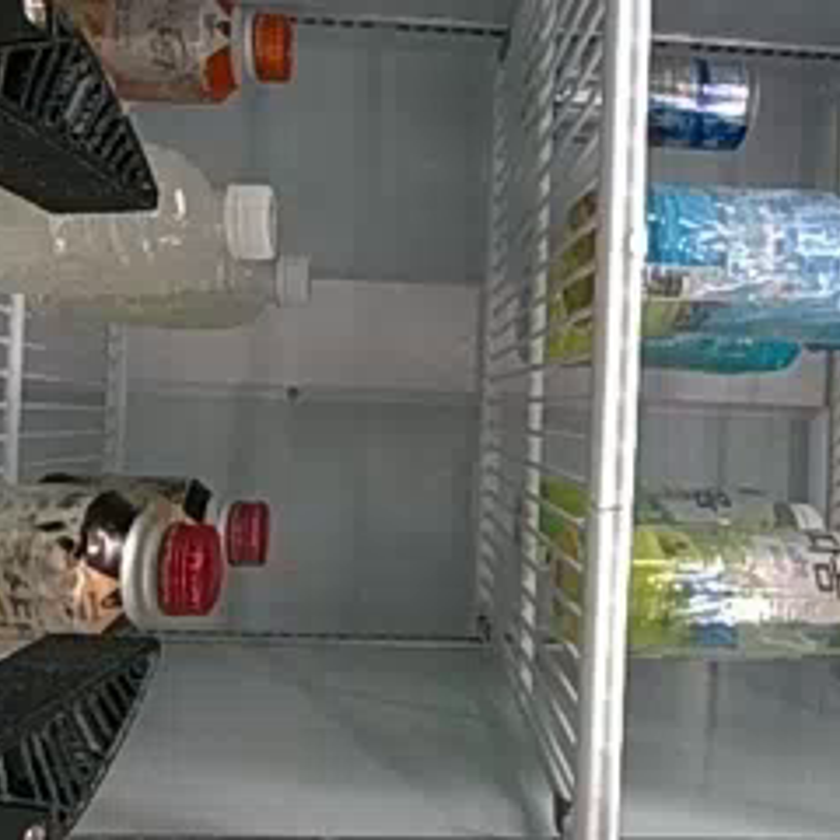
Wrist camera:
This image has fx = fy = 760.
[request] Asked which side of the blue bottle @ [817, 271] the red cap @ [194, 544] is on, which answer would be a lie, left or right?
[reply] Right
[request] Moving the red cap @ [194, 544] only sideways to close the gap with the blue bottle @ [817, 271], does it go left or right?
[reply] Right
